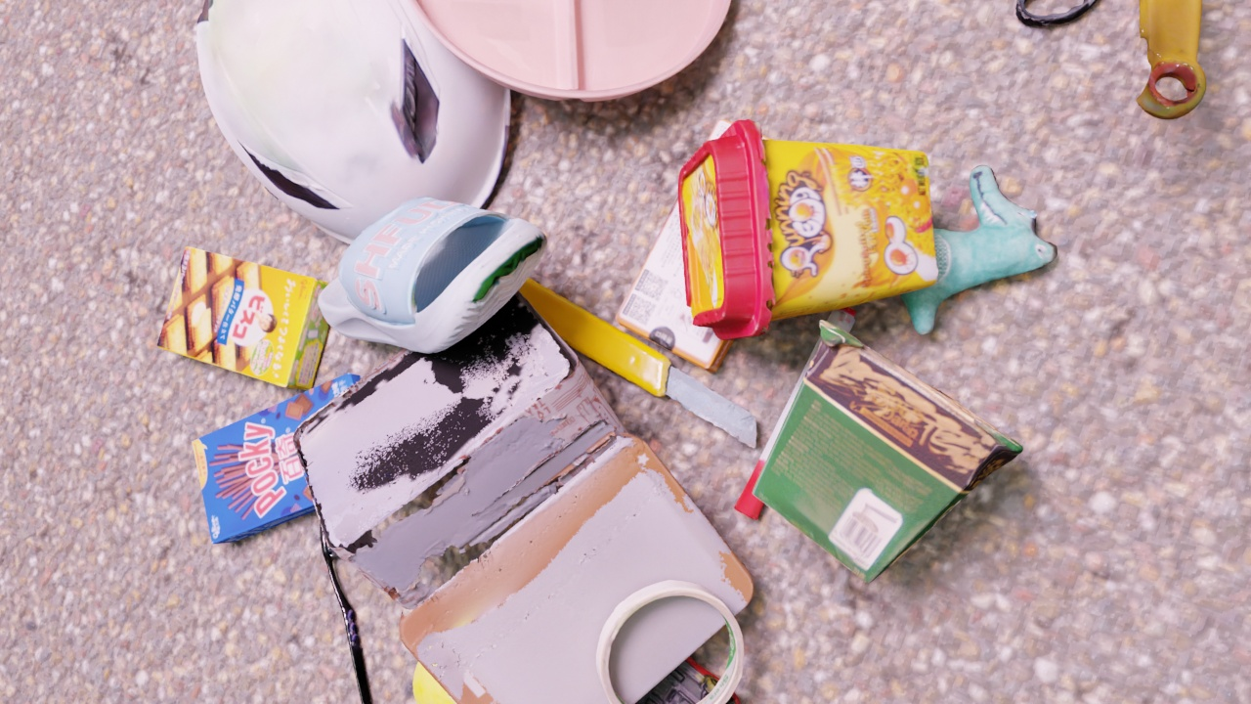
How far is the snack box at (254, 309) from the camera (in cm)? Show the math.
Opposite edges: (171, 296), (326, 341)
True span parallel to the image plane ≈ 12.9 cm
Span in the image = √((326 - 171)² + (341 - 296)²) = 161 px
Focal length ≈ 900 px
Distance from the camera = focal length · true span / span in the image = 900 · 12.9 / 161 = 72.1 cm
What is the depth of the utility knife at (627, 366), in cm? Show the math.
Opposite edges: (520, 292), (757, 427)
True span parallel to the image plane ≈ 18.5 cm
Span in the image = √((757 - 520)² + (427 - 292)²) = 273 px
Distance from the camera = focal length · true span / span in the image = 900 · 18.5 / 273 = 61.0 cm
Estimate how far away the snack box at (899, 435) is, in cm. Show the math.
Opposite edges: (819, 324), (1014, 458)
True span parallel to the image plane ≈ 13.1 cm
Span in the image = √((1014 - 819)² + (458 - 324)²) = 237 px
Distance from the camera = focal length · true span / span in the image = 900 · 13.1 / 237 = 49.7 cm
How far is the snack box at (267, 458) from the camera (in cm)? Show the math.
Opposite edges: (192, 450), (359, 378)
True span parallel to the image plane ≈ 13.8 cm
Span in the image = √((359 - 192)² + (450 - 378)²) = 182 px
Distance from the camera = focal length · true span / span in the image = 900 · 13.8 / 182 = 68.2 cm
